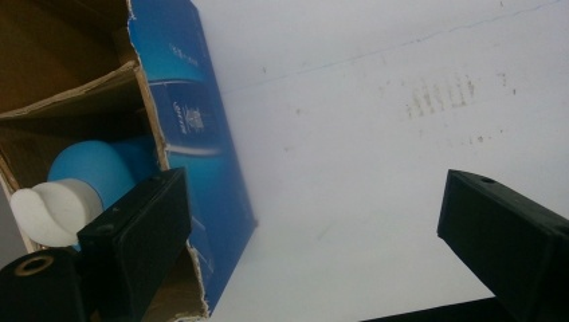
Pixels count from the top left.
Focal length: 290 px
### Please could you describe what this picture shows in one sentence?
An open gripper with dark jaws is over a scuffed white surface, beside a blue cardboard box holding a blue bottle with a white cap.

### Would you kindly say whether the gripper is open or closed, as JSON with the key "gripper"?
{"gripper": "open"}

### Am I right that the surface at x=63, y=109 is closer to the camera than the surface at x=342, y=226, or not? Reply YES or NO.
YES.

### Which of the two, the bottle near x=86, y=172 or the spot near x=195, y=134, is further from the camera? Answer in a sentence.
The spot near x=195, y=134 lies farther out.

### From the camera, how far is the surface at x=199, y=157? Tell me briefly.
Somewhere near 20.4 cm.

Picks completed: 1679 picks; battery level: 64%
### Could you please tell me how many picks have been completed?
1679 picks

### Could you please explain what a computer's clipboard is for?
It temporarily holds copied or cut data so that it can be pasted elsewhere.

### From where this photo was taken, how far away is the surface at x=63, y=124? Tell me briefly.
21.0 cm or so.

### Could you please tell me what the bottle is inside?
A cardboard box

